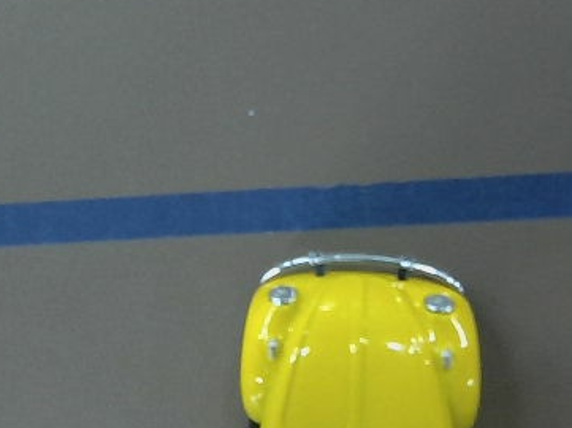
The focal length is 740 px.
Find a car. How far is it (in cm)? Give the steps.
Position in the image: (358, 343)
Edge pixels: (242, 398), (479, 390)
Apparent span = sqrt((479 - 242)**2 + (398 - 390)**2) = 237 px
Physical span ~ 5.3 cm
Distance = focal length * physical span / apparent span = 740 * 5.3 / 237 = 16.5 cm
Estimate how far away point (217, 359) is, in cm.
18.4
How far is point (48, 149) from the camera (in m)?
0.190
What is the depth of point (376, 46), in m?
0.184
